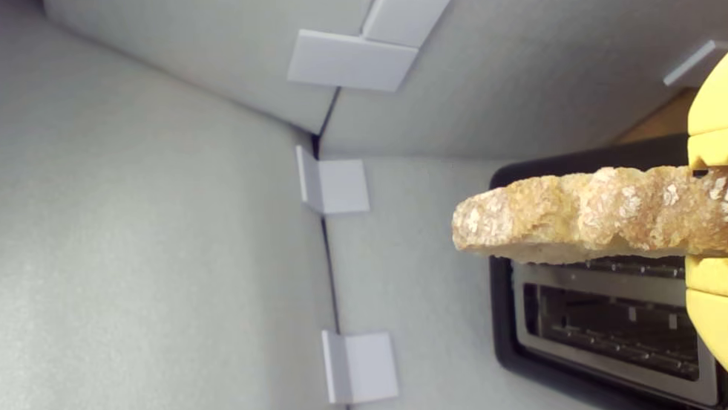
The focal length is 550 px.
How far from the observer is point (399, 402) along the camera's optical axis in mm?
664

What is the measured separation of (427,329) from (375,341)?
7.6 cm

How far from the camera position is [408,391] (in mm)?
673

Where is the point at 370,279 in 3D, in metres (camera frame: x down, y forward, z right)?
(0.098, 0.718, 0.008)

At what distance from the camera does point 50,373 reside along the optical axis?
379mm

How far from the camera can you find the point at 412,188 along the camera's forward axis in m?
0.80

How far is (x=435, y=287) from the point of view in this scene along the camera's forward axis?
0.74 metres

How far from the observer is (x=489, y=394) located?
0.70m

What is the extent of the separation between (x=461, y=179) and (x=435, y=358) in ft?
0.91

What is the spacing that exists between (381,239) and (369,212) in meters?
0.04

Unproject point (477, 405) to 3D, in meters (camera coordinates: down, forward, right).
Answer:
(0.255, 0.688, 0.144)

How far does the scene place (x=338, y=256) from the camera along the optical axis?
2.348 ft

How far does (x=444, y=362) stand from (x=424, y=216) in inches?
8.05

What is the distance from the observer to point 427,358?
0.70 meters

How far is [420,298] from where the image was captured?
728mm

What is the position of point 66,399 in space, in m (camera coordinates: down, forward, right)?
(0.131, 0.379, -0.200)
